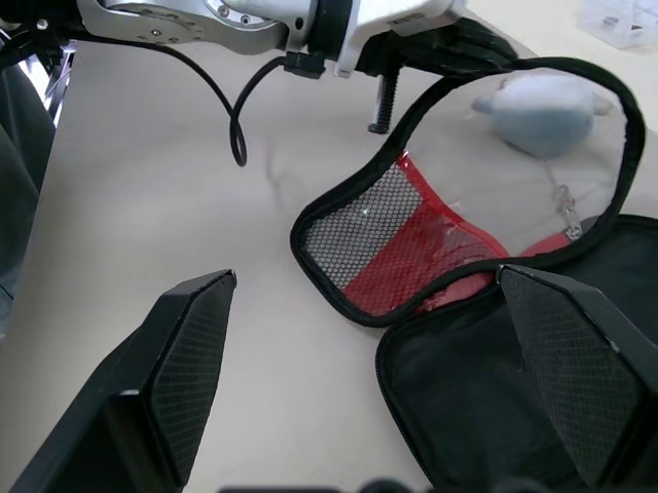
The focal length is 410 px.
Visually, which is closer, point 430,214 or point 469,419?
point 469,419

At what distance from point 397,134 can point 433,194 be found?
5.6 cm

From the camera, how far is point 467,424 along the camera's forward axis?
0.22 meters

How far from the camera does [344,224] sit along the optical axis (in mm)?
312

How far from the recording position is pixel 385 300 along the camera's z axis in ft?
0.90

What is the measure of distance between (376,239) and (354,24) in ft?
0.47

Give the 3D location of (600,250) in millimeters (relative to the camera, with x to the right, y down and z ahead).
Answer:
(197, 3, 285)

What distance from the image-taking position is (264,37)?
0.25 metres

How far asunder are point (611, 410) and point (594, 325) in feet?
0.04

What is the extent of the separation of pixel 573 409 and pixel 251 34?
250 millimetres

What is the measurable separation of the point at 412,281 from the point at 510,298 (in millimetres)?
180

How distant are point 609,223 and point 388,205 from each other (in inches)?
6.17

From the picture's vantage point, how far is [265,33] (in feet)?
0.81

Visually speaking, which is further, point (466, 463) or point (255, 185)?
point (255, 185)

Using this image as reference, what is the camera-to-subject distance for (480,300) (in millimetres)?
260

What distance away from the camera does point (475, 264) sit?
0.26m

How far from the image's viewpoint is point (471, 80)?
27.5cm

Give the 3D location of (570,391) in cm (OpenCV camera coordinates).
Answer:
(4.6, 2.7, 7.6)

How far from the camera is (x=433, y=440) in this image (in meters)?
0.22

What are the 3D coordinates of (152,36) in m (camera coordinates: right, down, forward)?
(-0.107, -0.132, 0.252)

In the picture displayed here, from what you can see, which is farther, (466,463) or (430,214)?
(430,214)
